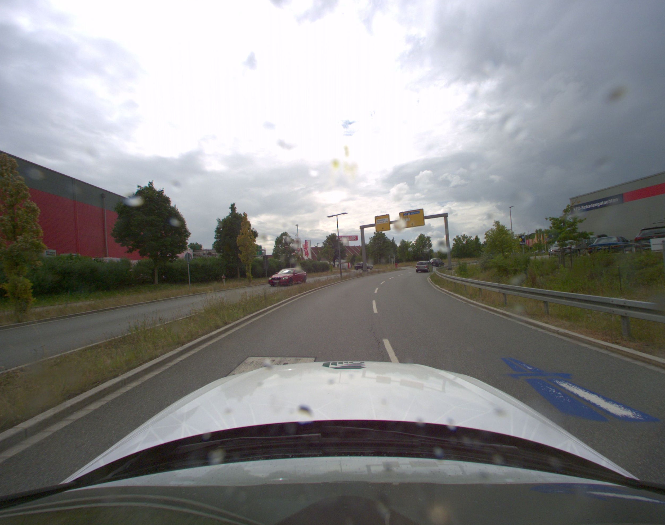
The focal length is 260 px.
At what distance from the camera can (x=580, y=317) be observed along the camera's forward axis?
593 centimetres

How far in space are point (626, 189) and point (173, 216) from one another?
151 ft

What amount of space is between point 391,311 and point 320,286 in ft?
33.1

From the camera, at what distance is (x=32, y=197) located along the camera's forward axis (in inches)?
921

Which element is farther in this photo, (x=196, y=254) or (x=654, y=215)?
(x=196, y=254)

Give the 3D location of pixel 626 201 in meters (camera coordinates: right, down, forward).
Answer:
(31.63, -6.51, 26.65)

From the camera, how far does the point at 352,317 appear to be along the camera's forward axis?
298 inches

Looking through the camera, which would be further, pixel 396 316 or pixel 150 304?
pixel 150 304

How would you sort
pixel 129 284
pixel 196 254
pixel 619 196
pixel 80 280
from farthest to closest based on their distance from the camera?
pixel 196 254, pixel 619 196, pixel 129 284, pixel 80 280

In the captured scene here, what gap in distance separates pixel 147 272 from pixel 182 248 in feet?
12.5

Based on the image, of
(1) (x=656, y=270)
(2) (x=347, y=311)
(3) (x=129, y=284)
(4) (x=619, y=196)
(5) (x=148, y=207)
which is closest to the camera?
(2) (x=347, y=311)

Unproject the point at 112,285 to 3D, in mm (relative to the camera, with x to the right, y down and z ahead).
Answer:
(-16817, 1779, 20252)

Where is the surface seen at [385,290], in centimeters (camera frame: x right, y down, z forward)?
(324, 165, 1535)

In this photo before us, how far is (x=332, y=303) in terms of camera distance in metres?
10.4

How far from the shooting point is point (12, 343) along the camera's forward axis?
20.5ft

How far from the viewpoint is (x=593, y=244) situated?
57.8 feet

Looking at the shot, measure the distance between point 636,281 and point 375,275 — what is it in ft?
74.5

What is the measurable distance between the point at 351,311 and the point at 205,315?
15.3 ft

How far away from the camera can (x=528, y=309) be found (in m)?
7.33

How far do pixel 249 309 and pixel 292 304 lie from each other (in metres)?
1.76

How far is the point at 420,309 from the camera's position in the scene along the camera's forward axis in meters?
8.68

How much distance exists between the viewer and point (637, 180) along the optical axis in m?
25.6

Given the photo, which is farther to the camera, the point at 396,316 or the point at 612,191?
the point at 612,191
